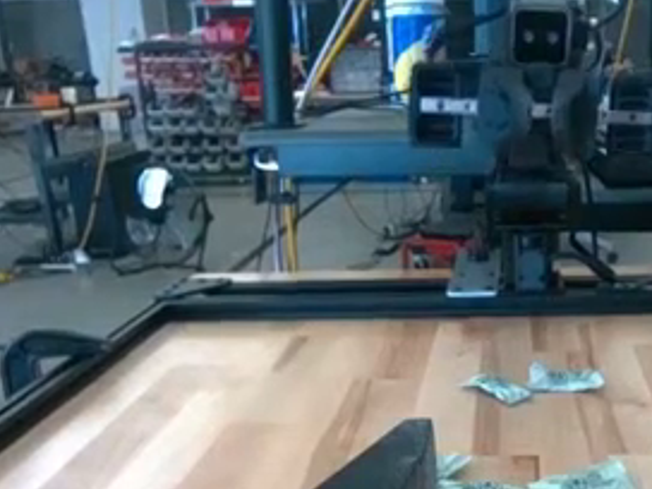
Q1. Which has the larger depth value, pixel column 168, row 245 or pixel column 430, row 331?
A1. pixel column 168, row 245

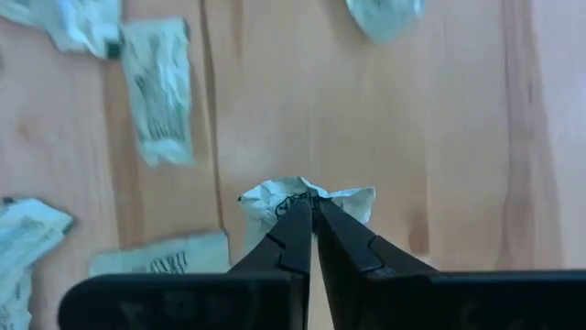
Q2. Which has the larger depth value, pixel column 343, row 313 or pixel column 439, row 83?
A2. pixel column 439, row 83

